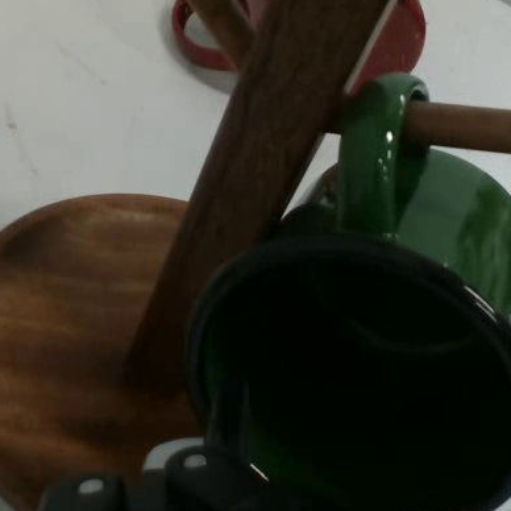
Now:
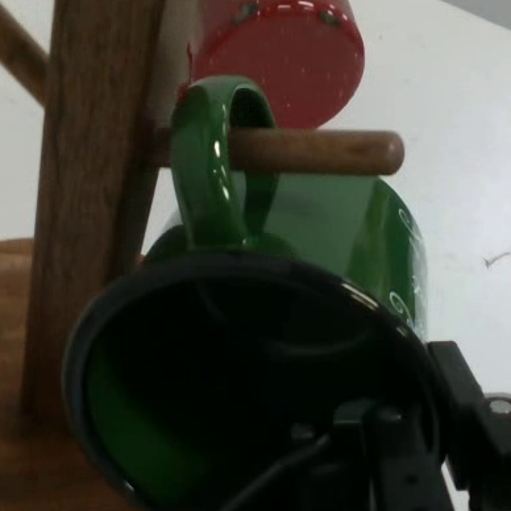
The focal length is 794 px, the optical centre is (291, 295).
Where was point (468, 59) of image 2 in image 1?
[510, 55]
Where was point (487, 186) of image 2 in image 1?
out of view
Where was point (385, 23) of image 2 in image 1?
[431, 10]
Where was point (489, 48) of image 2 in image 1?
out of view
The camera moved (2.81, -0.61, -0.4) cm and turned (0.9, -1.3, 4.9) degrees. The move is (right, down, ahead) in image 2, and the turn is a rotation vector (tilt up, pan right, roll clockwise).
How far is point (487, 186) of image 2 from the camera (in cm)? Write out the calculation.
Same point in image 1: out of view, so can't triangulate
Depth ≈ 49.1 cm
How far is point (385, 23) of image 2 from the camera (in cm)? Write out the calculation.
Same point in image 1: (431, 10)
Lens distortion: small
Without the rotation = (431, 10) rotated by (-0.9, 1.3, -4.9) degrees = (424, 11)
Shift in x = 424 - 385 = 39 px
Pixels from centre = 424 - 291 = 133 px
Depth = (focal length · move right - pixels from centre · move ahead) / shift = (794 · 2.81 - 133 · (-0.4)) / 39 = (2231.14 - (-53.2)) / 39 = 2284.34 / 39 = 58.6 cm
